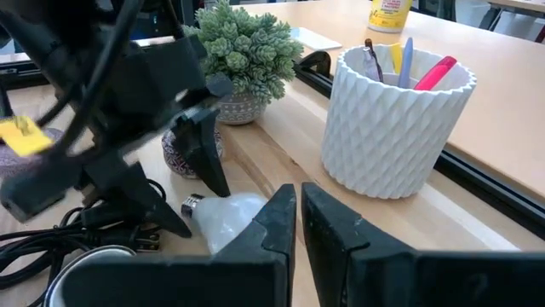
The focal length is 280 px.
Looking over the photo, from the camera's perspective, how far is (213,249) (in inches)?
7.44

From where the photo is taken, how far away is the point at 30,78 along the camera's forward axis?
16.53 inches

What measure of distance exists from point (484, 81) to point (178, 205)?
59.9 centimetres

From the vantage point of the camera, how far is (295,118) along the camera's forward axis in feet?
1.290

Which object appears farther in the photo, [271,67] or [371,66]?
[271,67]

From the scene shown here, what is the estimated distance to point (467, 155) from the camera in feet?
1.134

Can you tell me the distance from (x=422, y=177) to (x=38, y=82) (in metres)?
0.543

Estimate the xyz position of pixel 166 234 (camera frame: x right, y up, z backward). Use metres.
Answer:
(-0.089, -0.069, -0.231)

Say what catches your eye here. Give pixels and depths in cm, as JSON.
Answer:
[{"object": "bulb", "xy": [234, 212], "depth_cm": 20.2}]

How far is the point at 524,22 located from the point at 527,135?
6.283 feet

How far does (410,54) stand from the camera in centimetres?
26.9

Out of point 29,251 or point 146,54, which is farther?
point 29,251

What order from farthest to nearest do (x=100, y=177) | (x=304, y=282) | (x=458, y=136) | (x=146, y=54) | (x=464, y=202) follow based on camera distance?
(x=458, y=136), (x=464, y=202), (x=304, y=282), (x=100, y=177), (x=146, y=54)

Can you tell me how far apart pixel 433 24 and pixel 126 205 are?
1.057 meters

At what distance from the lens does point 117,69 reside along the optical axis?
157 mm

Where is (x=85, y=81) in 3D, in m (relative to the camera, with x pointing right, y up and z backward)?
(-0.111, 0.041, -0.165)

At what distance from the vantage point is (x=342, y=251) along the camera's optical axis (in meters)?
0.066

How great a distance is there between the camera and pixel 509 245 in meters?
0.236
